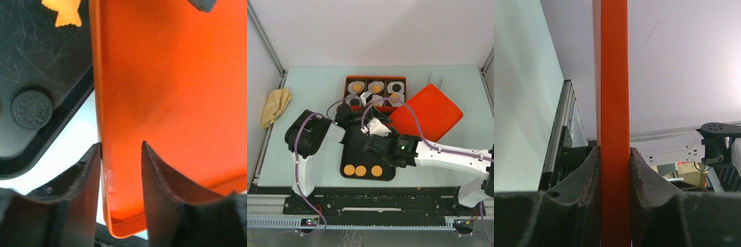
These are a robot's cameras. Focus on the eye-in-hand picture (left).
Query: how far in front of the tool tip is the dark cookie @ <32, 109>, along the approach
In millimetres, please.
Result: 85 millimetres.
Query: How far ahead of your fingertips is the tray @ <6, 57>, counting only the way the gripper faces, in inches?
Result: 5 inches.
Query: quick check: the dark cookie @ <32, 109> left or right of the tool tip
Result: Left.
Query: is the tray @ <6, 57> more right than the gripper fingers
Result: No.
